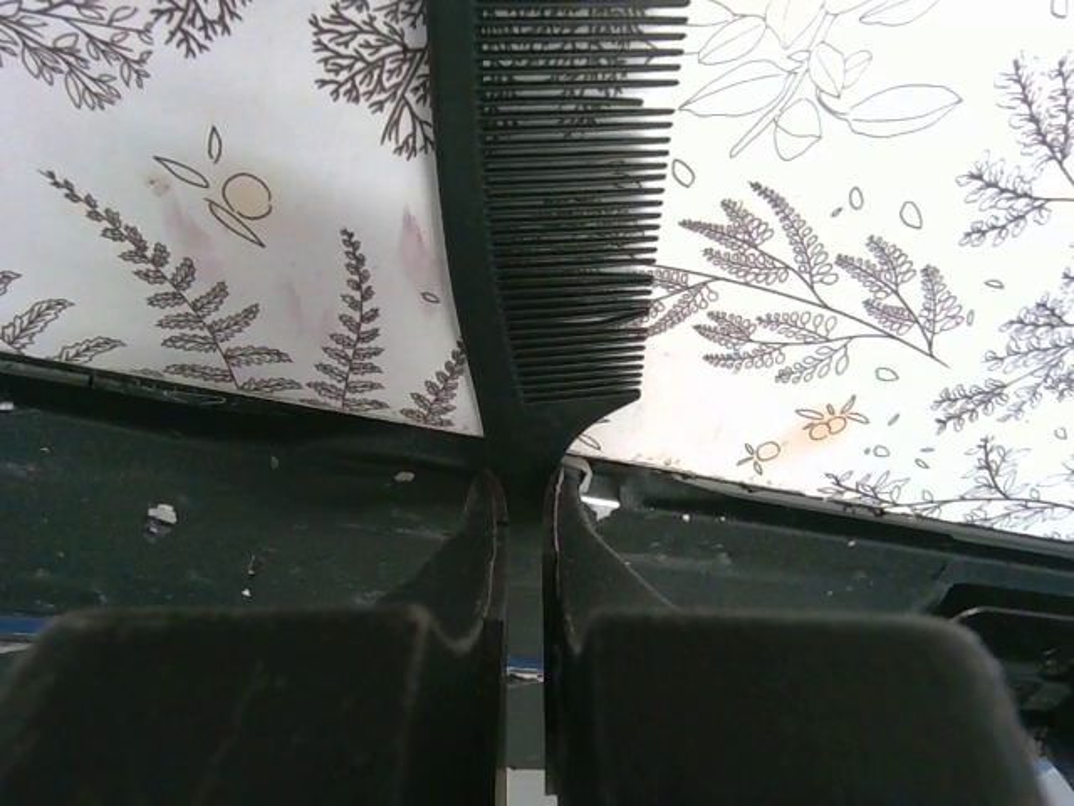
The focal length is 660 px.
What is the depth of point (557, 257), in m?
0.116
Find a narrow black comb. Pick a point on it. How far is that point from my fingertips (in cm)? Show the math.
Where the fingertips would meet: pixel (531, 495), depth ≈ 14.9 cm
Narrow black comb: pixel (549, 150), depth ≈ 10.5 cm
Forward = object depth − fingertip depth = 10.5 − 14.9 = -4.4 cm
Right of the fingertips ≈ 0.3 cm
Down from the fingertips ≈ -6.1 cm
Total distance = √(forward² + right² + down²) = √((-4.4)² + 0.3² + (-6.1)²) = 7.5 cm
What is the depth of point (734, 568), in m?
0.179
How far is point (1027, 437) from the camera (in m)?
0.165
